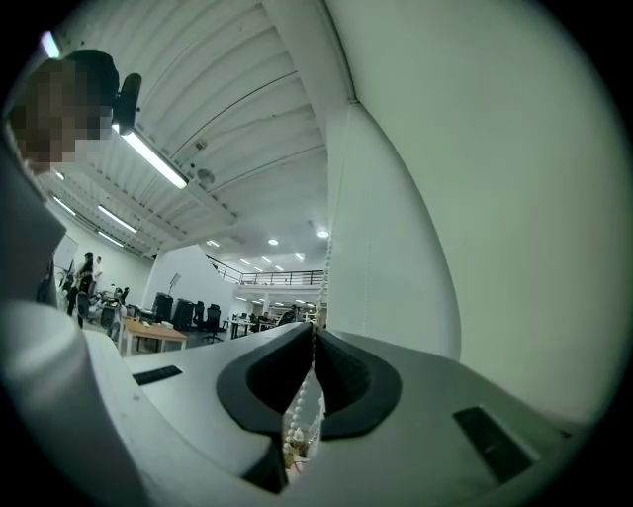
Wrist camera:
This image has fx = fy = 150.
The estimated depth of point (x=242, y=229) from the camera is 2132 millimetres.
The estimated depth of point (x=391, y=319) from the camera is 213 millimetres.
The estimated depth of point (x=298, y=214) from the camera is 1821 millimetres.
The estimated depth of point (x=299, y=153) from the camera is 1245 millimetres.
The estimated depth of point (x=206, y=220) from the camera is 2265 millimetres.
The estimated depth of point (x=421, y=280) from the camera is 216 millimetres.
